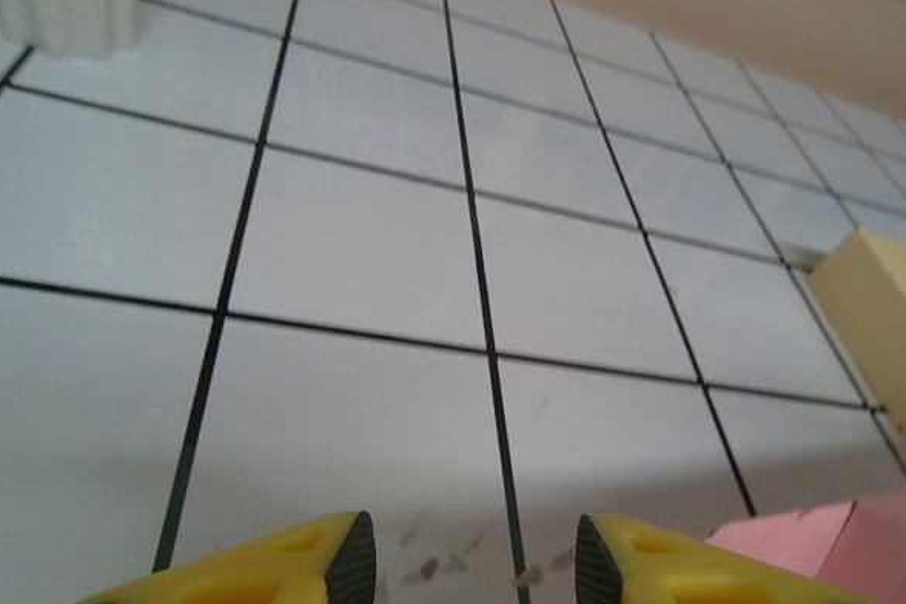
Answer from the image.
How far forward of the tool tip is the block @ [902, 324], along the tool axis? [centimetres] 19.8
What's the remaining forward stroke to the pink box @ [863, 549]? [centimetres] 4.9
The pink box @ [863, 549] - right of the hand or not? Yes.
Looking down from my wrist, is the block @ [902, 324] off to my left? No.
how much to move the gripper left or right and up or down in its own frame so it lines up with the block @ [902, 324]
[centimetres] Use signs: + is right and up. [21.2, -6.2]
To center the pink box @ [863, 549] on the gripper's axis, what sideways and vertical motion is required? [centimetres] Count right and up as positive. [10.4, -5.4]
